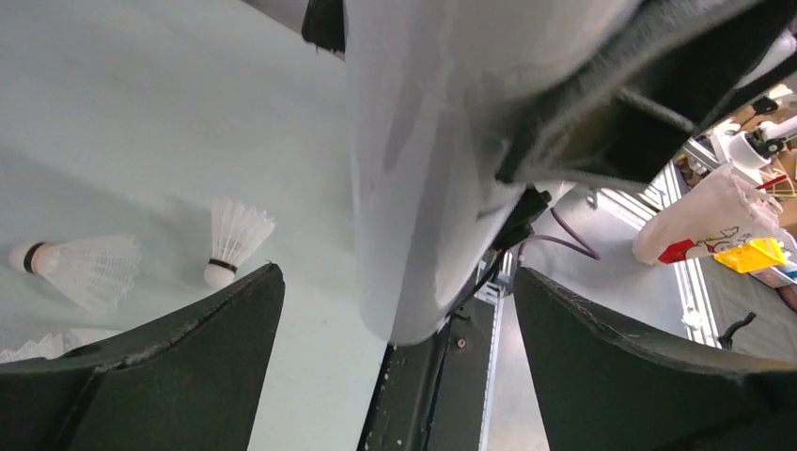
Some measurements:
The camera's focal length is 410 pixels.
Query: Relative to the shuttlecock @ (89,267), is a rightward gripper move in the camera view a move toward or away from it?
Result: away from
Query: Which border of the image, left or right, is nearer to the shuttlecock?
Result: left
